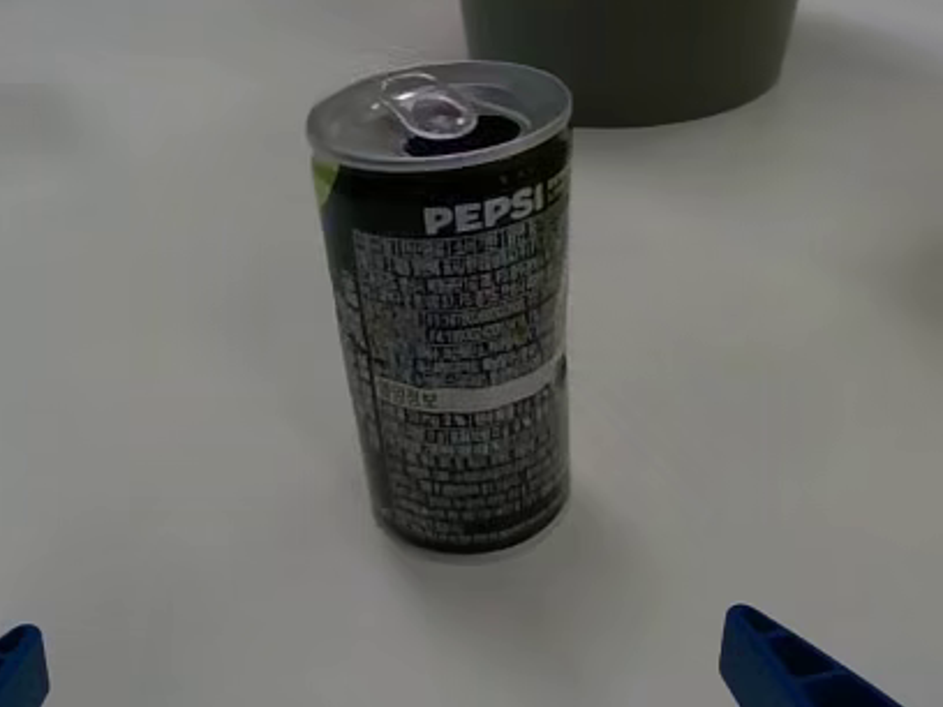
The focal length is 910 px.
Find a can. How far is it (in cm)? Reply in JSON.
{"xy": [447, 308], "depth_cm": 17.6}
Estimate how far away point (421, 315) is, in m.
0.178
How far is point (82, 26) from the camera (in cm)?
67.4
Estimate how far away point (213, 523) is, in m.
0.233
